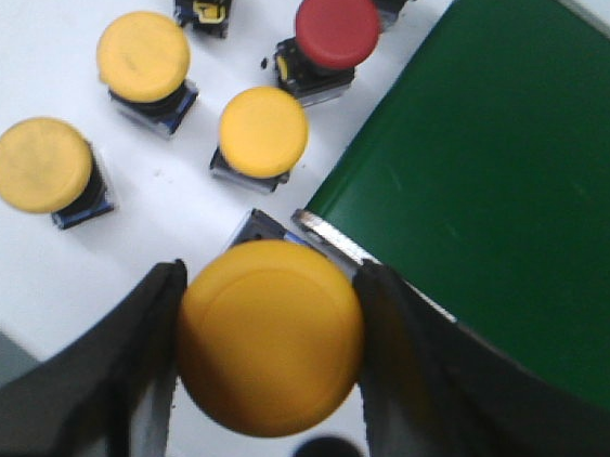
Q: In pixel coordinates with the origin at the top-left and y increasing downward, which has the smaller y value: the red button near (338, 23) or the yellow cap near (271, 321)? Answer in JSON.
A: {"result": "the red button"}
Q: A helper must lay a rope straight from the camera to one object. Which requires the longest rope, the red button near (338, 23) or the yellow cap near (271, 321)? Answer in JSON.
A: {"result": "the red button"}
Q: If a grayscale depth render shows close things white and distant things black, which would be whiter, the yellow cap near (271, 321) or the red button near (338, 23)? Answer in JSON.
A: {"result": "the yellow cap"}
